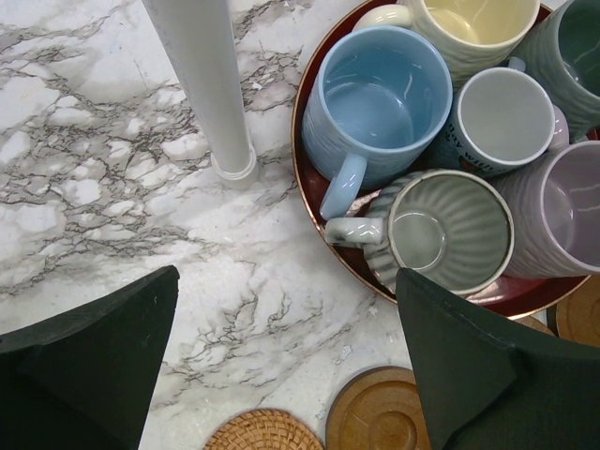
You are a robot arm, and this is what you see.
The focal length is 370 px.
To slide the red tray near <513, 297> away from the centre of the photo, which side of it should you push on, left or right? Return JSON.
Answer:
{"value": "left"}
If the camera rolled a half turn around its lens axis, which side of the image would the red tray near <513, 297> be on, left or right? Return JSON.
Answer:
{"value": "left"}
